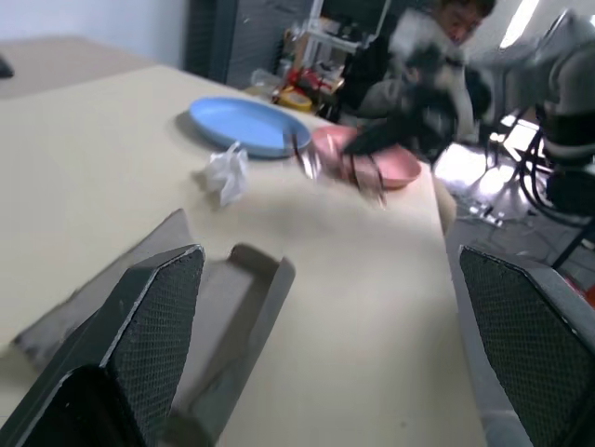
<question>What's the depth to the surface at 380,312 (inches)?</question>
<answer>12.8 inches</answer>
<question>What's the distance from my viewpoint to the surface at 323,189 (inches)?</question>
<answer>19.4 inches</answer>
<question>Can you tell if the surface at 559,388 is more than 1 inch away from the camera? Yes or no?</question>
<answer>Yes</answer>
<question>Do you think the surface at 256,188 or the surface at 233,335 is closer to the camera?</question>
<answer>The surface at 233,335</answer>
<question>Distance, the surface at 559,388 to the surface at 233,335 (inches)?</question>
<answer>8.9 inches</answer>
<question>distance the surface at 380,312 and the surface at 247,173
Answer in inches.</question>
<answer>9.8 inches</answer>
